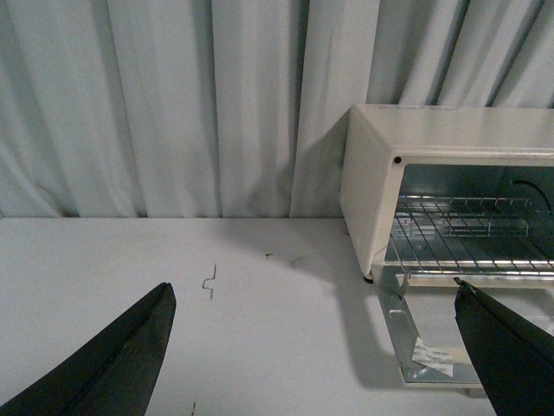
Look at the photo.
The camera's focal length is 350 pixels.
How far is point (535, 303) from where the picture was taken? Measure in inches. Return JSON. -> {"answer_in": 17.2}
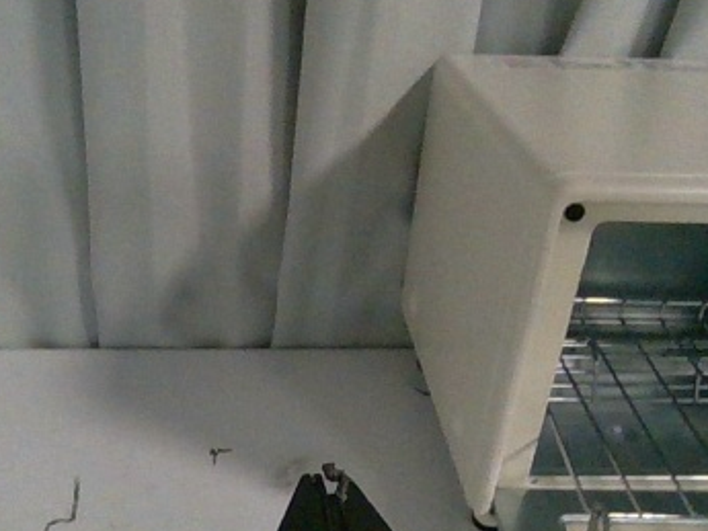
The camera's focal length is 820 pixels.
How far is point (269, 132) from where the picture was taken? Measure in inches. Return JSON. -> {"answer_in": 19.2}
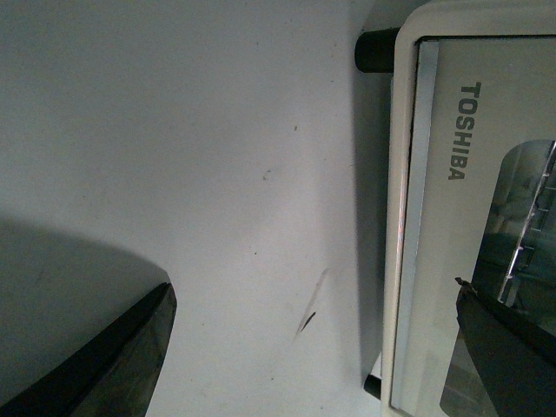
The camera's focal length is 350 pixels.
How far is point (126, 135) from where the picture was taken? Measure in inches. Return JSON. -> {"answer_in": 3.0}
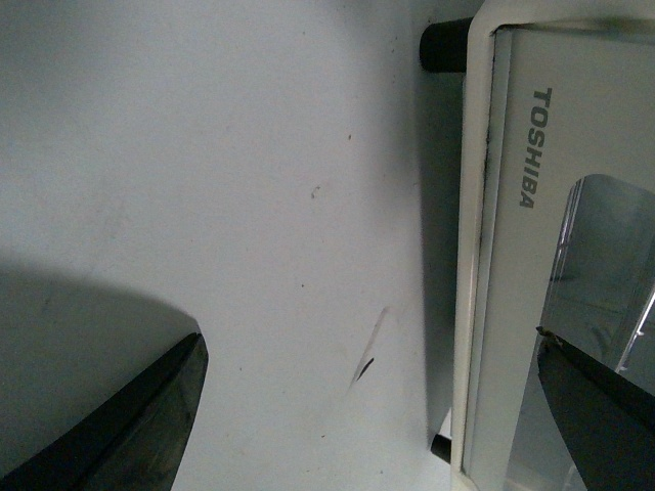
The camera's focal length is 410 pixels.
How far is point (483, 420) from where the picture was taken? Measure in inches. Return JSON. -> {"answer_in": 9.4}
